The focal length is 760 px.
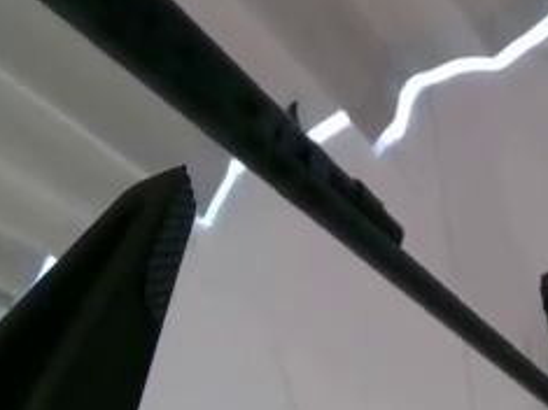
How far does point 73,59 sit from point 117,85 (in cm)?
7.9

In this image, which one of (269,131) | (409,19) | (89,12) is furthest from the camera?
(409,19)

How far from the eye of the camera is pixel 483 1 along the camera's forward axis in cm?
114.0

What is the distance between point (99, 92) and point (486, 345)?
0.868m

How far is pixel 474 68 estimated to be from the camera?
121.4 cm

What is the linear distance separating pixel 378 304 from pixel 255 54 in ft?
1.428

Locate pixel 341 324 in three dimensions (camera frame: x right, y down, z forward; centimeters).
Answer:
(10.3, 18.0, 113.8)

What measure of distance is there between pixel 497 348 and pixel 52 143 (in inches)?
37.31

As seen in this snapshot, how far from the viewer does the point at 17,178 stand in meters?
1.439

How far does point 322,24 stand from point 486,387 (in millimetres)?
593

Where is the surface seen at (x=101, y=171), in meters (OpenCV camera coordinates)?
(-0.296, -0.060, 1.430)

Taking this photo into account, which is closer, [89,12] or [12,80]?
[89,12]

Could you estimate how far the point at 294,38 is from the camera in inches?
45.77

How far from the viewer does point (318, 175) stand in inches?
19.18

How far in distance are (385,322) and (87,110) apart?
60.7cm

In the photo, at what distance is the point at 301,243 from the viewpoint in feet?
4.196

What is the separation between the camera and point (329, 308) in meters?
1.168

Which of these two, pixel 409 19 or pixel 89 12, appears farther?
pixel 409 19

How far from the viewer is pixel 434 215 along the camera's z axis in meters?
1.129

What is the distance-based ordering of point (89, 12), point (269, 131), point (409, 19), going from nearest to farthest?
point (89, 12) → point (269, 131) → point (409, 19)

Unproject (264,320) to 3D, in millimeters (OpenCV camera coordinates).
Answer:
(-10, 185, 1242)

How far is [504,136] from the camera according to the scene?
3.658 feet

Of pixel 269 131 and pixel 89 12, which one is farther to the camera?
pixel 269 131
